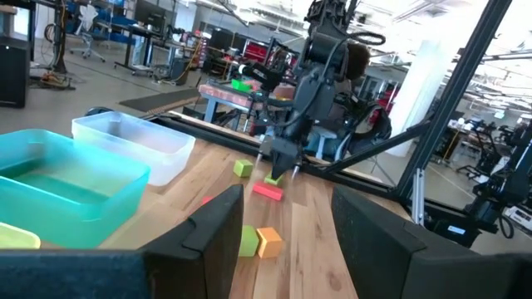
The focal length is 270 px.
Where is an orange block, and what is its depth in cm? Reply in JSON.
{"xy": [270, 246], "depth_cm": 37.0}
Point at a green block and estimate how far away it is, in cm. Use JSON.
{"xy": [250, 237], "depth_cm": 36.2}
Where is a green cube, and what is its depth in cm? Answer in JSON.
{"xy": [243, 169], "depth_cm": 59.7}
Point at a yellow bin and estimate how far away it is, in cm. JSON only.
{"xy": [17, 237], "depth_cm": 21.3}
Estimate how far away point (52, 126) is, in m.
2.35
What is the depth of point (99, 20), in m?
4.09
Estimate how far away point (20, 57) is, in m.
2.48
